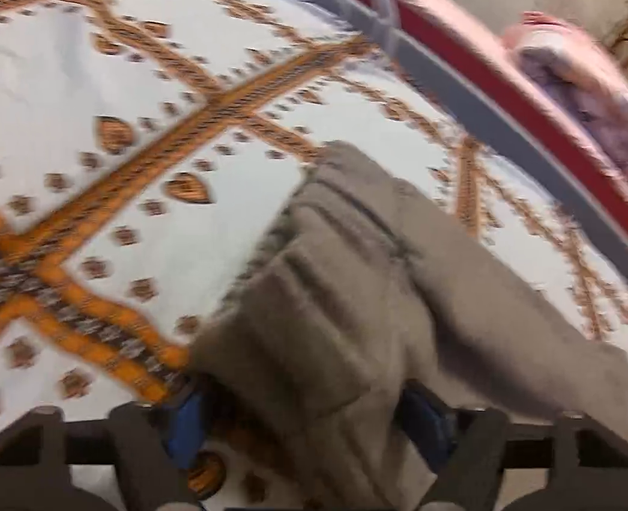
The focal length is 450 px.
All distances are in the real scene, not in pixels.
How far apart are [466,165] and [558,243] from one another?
0.159m

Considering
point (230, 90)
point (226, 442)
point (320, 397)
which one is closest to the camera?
point (320, 397)

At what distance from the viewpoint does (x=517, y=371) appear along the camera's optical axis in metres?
0.215

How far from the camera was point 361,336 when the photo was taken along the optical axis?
13.0cm

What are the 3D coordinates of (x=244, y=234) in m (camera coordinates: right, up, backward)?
(-0.034, 0.010, -0.221)

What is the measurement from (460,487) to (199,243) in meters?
0.165

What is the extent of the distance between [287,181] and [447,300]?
0.403ft

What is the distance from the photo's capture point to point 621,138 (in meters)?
1.128

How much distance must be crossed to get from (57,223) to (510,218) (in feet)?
1.359

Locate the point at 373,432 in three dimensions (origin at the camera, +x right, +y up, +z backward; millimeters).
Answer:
(17, -51, -122)

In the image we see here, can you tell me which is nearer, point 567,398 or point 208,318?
point 208,318

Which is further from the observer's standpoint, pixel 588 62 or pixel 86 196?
pixel 588 62

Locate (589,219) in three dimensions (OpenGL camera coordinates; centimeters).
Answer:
(77.5, 11.2, -109.3)

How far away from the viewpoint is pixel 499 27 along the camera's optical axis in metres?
3.110

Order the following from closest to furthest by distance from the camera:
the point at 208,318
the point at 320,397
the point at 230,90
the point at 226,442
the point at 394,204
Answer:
the point at 320,397, the point at 226,442, the point at 208,318, the point at 394,204, the point at 230,90

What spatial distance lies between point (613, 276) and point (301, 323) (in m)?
0.651

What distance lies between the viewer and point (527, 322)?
0.254 m

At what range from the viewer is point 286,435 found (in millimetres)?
134

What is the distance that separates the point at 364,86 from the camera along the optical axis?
1.499 ft

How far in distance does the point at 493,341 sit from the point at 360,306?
108mm

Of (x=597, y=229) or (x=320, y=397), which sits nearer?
(x=320, y=397)

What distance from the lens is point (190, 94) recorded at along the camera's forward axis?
278mm

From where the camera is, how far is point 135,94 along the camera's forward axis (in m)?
0.245
